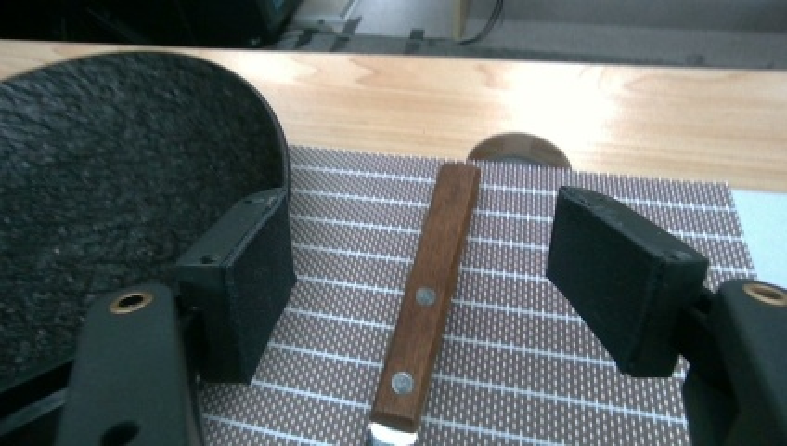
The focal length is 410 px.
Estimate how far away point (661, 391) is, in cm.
11.6
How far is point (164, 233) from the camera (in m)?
0.15
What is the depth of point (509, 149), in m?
0.20
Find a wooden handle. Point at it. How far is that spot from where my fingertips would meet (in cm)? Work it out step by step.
Where the fingertips would meet: at (424, 246), depth ≈ 11.2 cm
Wooden handle: at (414, 348), depth ≈ 11.4 cm
Forward = object depth − fingertip depth = 11.4 − 11.2 = 0.2 cm
Right of the fingertips ≈ -0.3 cm
Down from the fingertips ≈ 2.9 cm
Straight-line distance = √(forward² + right² + down²) = √(0.2² + (-0.3)² + 2.9²) = 2.9 cm
